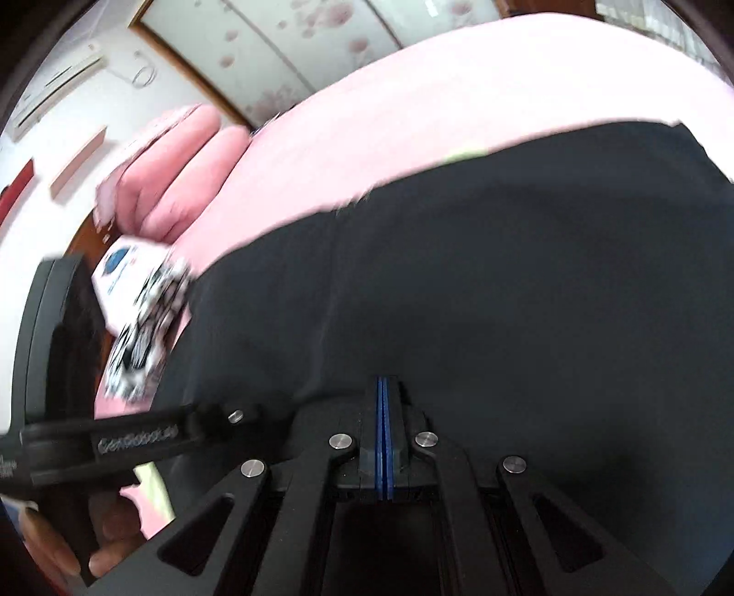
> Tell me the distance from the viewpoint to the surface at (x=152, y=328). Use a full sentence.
The surface at (x=152, y=328) lies at roughly 403 millimeters from the camera.
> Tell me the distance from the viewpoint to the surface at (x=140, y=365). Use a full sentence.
The surface at (x=140, y=365) lies at roughly 368 millimeters from the camera.
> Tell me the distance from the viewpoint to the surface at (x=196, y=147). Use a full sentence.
The surface at (x=196, y=147) lies at roughly 982 millimeters from the camera.
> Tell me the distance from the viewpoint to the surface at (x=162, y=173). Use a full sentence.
The surface at (x=162, y=173) lies at roughly 863 millimeters from the camera.
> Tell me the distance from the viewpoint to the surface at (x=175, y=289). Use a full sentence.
The surface at (x=175, y=289) lies at roughly 445 millimeters from the camera.
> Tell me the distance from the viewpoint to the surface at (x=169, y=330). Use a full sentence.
The surface at (x=169, y=330) lies at roughly 430 millimeters from the camera.
